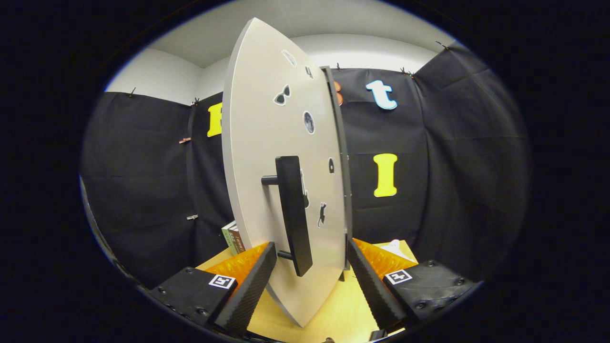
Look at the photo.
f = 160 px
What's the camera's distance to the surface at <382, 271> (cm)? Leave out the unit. 7.8
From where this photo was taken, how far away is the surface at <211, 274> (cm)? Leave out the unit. 6.5
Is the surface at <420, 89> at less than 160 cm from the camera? Yes.
